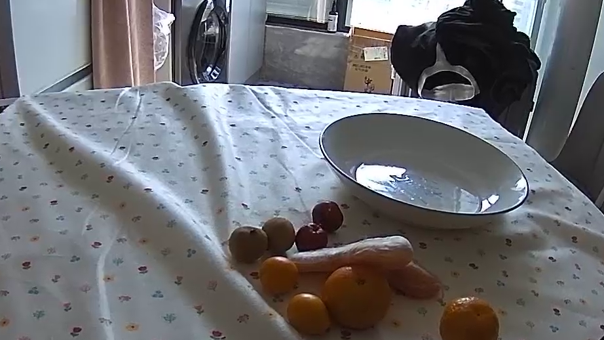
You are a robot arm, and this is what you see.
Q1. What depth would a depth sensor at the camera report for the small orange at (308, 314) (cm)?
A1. 29.4 centimeters.

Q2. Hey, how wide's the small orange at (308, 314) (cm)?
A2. 2.6 centimeters.

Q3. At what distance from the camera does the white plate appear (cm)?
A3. 48.4 centimeters.

